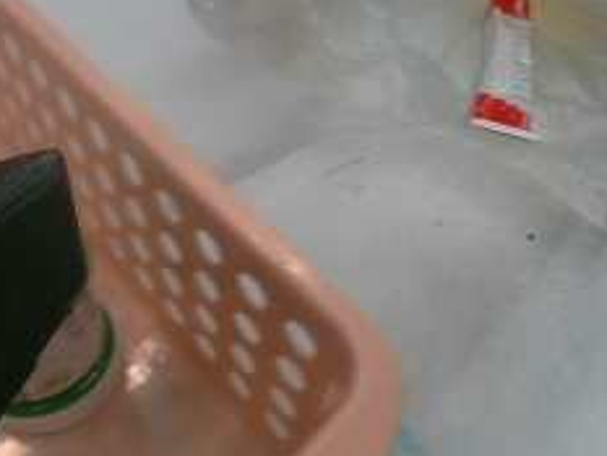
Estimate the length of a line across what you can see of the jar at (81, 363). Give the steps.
Real span ≈ 3.6 cm
Endpoints: (37, 434), (111, 318)
Apparent span = √((111 − 37)² + (434 − 318)²) = 138 px
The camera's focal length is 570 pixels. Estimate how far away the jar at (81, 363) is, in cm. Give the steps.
Depth = focal length × real span ÷ apparent span = 570 × 3.6 ÷ 138 = 14.9 cm
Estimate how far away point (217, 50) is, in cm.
28.0
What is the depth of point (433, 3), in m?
0.323
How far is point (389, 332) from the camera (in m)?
0.198
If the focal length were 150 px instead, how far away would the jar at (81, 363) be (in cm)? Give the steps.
Depth = focal length × real span ÷ apparent span = 150 × 3.6 ÷ 138 = 3.9 cm
